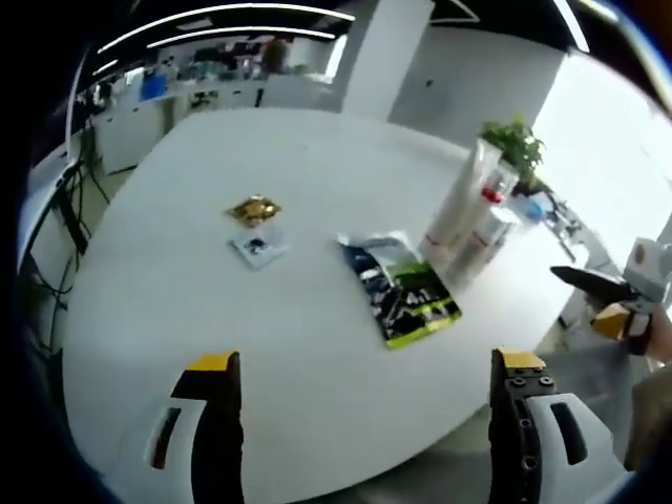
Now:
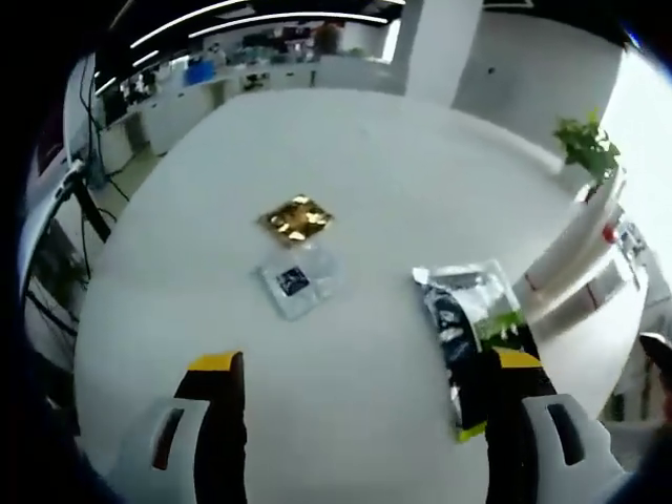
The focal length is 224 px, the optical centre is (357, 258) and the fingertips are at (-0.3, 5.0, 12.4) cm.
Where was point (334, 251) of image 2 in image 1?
[284, 228]
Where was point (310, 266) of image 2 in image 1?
[268, 237]
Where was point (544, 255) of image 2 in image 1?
[435, 217]
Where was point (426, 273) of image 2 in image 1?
[347, 237]
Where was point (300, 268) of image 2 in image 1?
[261, 238]
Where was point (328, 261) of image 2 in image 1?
[280, 234]
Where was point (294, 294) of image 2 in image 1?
[258, 253]
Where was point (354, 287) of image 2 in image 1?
[298, 247]
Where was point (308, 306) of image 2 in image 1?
[268, 260]
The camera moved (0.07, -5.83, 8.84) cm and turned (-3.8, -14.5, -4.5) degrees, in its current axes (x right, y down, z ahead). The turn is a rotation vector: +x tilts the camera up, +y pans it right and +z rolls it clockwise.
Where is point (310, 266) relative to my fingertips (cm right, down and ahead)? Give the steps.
Same point in image 1: (268, 237)
Lens distortion: small
With the camera's turn undone = (268, 237) rotated by (3.8, 14.5, 4.5) degrees = (331, 219)
Disparity in y = 219 - 266 = -47 px
Pixels from centre = 219 - 258 = -39 px
Depth = (focal length * move down - pixels from centre * move ahead) / disparity = (224 * (-5.83) - (-39) * 8.84) / (-47) = (-1305.92 - (-344.76)) / (-47) = -961.16 / (-47) = 20.5 cm
Right of the camera = (x - centre x) * depth / focal length = (310 - 357) * 20.5 / 224 = -4.3 cm
Down from the camera = (y - centre y) * depth / focal length = (266 - 258) * 20.5 / 224 = 0.7 cm
From the fingertips = (right, down, depth) - fingertips = (-4.3, 0.7, 20.5) - (-0.3, 5.0, 12.4) = (-4.0, -4.3, 8.1) cm
Between the fingers? no
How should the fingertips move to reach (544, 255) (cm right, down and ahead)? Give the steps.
Same point in image 1: (435, 217)
Lens distortion: significant, but it mostly cancels in the depth
With the camera's turn undone = (435, 217) rotated by (3.8, 14.5, 4.5) degrees = (513, 204)
Disparity in y = 204 - 255 = -51 px
Pixels from centre = 204 - 258 = -54 px
Depth = (focal length * move down - pixels from centre * move ahead) / disparity = (224 * (-5.83) - (-54) * 8.84) / (-51) = (-1305.92 - (-477.36)) / (-51) = -828.56 / (-51) = 16.2 cm
Right of the camera ≈ 18.3 cm
Down from the camera ≈ -0.3 cm
From the fingertips = (right, down, depth) - fingertips = (18.3, -0.3, 16.2) - (-0.3, 5.0, 12.4) = (18.6, -5.3, 3.8) cm
Between the fingers? no
